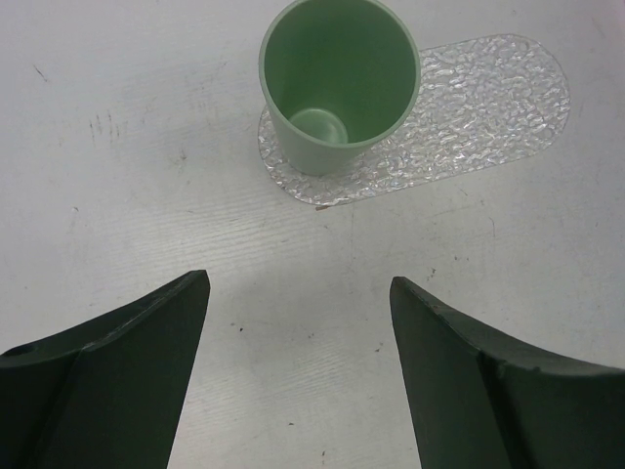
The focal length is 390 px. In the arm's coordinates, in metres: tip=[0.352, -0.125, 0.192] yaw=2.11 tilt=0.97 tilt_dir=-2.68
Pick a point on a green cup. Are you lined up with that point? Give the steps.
Green cup: at (339, 65)
Where the gripper would land, going straight down: (283, 276)
Gap right in the picture ≈ 0.033 m
Gap up in the picture ≈ 0.145 m
Picture right, in the arm's axes = (cos(yaw), sin(yaw)) = (cos(2.11), sin(2.11)) = (-0.513, 0.858)
Picture up, in the arm's axes = (-sin(yaw), cos(yaw)) = (-0.858, -0.513)
Move = gap right * picture right + gap up * picture up = 0.033 * (-0.513, 0.858) + 0.145 * (-0.858, -0.513) = (-0.141, -0.046) m
New position = tip + move = (0.352, -0.125) + (-0.141, -0.046) = (0.211, -0.171) m
Distance to move = sqrt((-0.141)^2 + (-0.046)^2) = 0.148 m
Lined up (within 0.02 m)? 0.148 >= 0.02, so no
